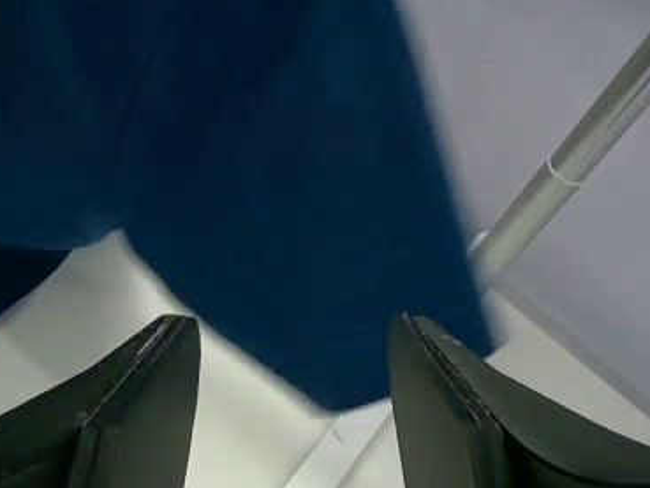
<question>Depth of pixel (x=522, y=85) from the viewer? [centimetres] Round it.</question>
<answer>58</answer>
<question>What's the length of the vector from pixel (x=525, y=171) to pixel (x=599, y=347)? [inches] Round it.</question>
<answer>8</answer>
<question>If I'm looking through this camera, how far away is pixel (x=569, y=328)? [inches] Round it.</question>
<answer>27</answer>
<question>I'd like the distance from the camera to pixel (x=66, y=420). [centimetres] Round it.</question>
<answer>8</answer>
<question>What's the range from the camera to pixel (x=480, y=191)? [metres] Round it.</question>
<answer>0.67</answer>
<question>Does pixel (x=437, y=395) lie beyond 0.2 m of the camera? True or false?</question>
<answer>False.</answer>
